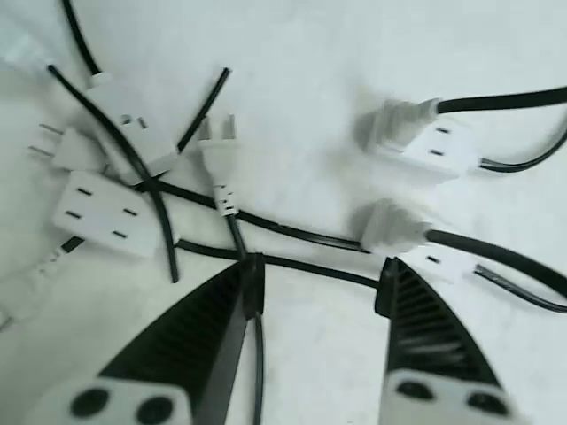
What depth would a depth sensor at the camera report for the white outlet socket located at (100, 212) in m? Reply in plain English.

Depth: 0.183 meters.

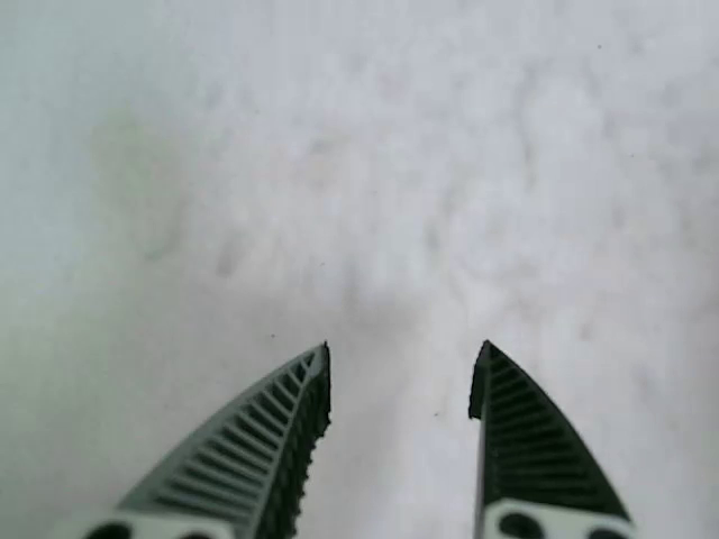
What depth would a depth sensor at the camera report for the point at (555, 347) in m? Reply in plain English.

Depth: 0.150 meters.

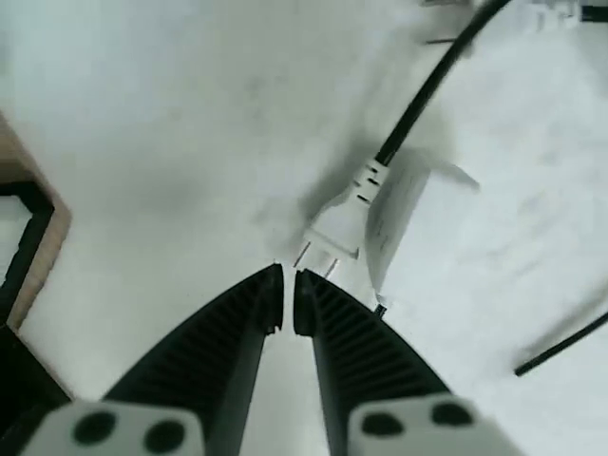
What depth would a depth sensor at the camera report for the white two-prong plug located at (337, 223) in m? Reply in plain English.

Depth: 0.156 meters.

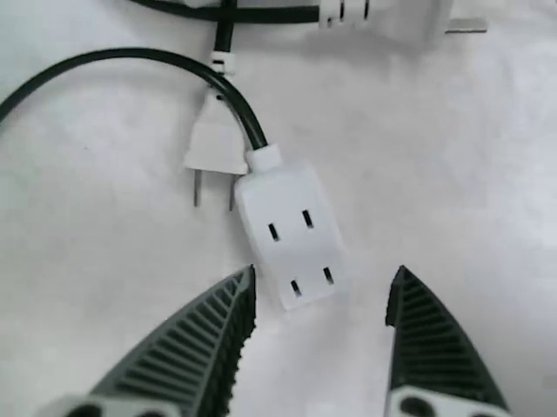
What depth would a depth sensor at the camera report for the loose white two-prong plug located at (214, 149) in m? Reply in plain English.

Depth: 0.143 meters.

